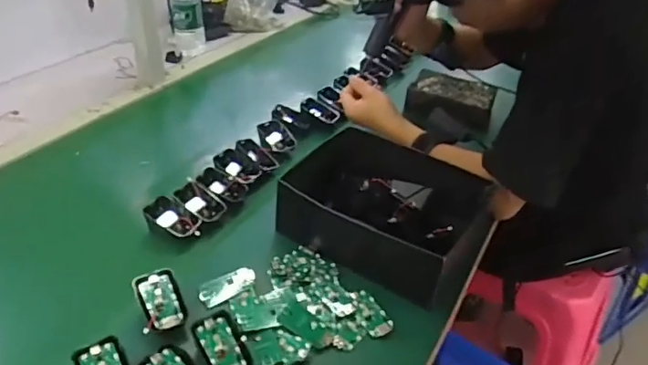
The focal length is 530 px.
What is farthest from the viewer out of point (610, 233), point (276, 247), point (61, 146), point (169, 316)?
point (610, 233)

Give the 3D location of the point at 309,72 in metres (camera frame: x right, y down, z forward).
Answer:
(-0.037, -0.285, 1.377)

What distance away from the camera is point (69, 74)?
1145 mm

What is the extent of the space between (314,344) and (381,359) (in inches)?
2.99

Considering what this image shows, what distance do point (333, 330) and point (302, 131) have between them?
17.93 inches

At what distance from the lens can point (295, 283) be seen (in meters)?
0.633

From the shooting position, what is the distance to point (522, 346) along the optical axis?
1427mm

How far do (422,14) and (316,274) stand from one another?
19.97 inches

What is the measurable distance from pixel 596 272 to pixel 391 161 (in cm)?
52.8

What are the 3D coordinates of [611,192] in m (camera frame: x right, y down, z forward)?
(0.474, 0.016, 0.874)

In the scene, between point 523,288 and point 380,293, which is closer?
point 380,293

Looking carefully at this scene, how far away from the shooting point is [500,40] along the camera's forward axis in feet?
3.433

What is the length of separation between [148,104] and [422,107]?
0.532m

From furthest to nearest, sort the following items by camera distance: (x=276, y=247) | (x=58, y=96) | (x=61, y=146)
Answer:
(x=58, y=96)
(x=61, y=146)
(x=276, y=247)

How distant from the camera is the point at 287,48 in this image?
4.656 ft

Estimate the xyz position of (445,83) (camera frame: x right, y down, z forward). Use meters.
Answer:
(0.248, -0.202, 1.083)

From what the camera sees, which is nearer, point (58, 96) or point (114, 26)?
point (58, 96)

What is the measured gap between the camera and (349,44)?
1.447 metres

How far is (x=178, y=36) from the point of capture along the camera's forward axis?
1225 mm

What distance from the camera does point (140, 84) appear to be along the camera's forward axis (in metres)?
1.090

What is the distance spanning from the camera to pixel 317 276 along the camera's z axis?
64.2 cm

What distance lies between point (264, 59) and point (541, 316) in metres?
0.896
